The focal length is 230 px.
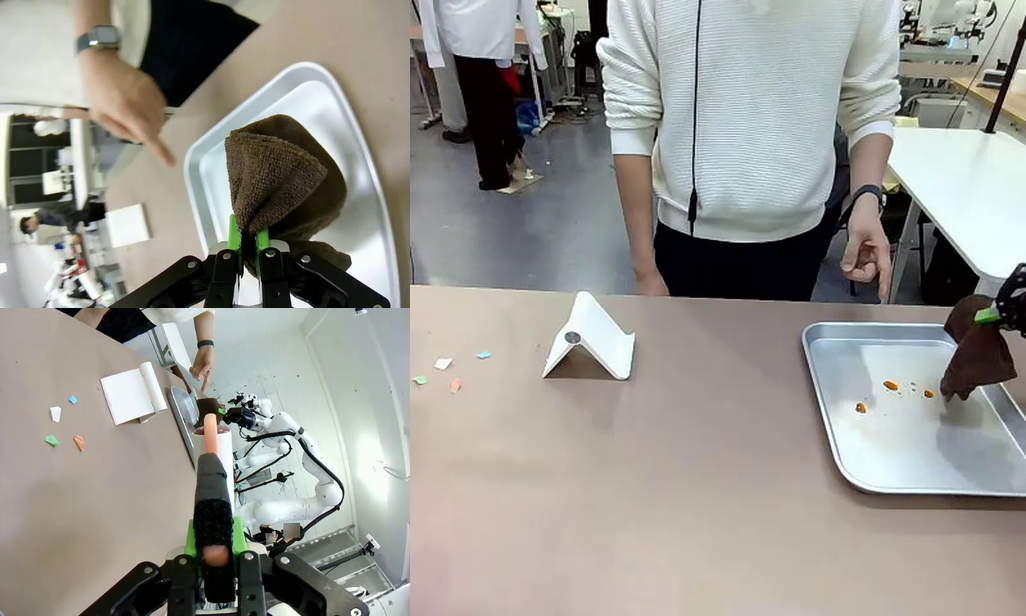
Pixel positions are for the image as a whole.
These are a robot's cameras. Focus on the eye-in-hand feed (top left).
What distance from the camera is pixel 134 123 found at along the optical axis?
0.823 feet

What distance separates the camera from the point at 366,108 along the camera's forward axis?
0.19 meters

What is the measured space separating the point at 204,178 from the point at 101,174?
4.03 metres

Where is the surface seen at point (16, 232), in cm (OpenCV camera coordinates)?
(-423.4, 163.3, 395.1)

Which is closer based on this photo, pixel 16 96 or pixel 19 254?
pixel 16 96

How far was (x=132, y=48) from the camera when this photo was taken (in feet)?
1.50

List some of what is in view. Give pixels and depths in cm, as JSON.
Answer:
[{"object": "cloth", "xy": [281, 174], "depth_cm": 11.2}]

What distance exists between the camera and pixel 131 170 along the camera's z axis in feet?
2.32

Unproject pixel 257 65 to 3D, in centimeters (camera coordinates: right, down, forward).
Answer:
(7.9, -13.5, 30.5)

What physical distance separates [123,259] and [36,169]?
5.38 m

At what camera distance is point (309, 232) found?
0.436ft

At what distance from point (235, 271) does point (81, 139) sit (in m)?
2.01

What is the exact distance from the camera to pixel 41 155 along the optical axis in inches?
193.21

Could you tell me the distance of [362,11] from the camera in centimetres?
17.0

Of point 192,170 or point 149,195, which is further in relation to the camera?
point 149,195

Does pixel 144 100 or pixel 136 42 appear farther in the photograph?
pixel 136 42

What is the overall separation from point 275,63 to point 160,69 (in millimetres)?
318

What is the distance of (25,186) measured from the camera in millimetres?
4477
